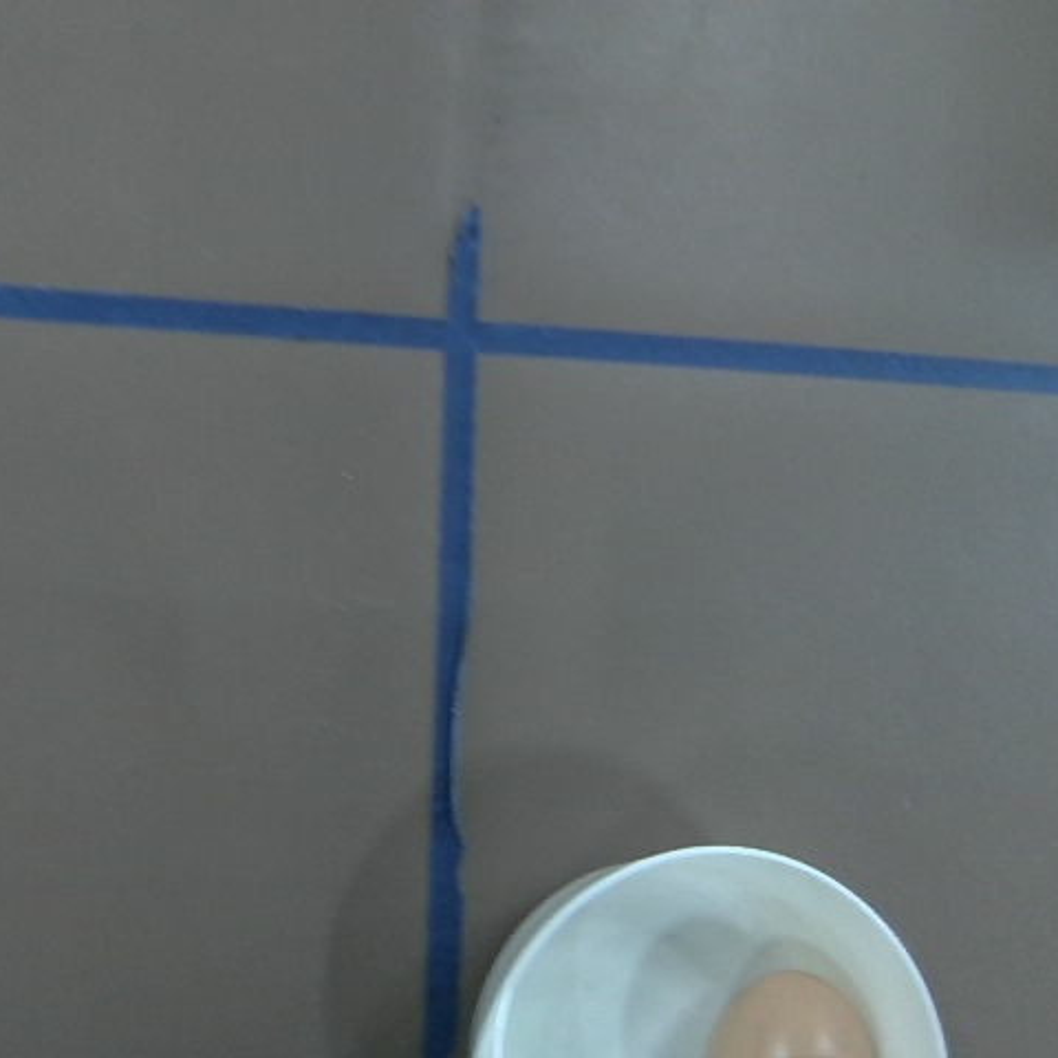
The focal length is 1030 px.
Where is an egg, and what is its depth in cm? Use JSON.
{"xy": [792, 1015], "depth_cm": 28.4}
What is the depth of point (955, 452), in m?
0.331
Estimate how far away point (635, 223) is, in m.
0.323
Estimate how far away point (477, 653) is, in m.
0.295
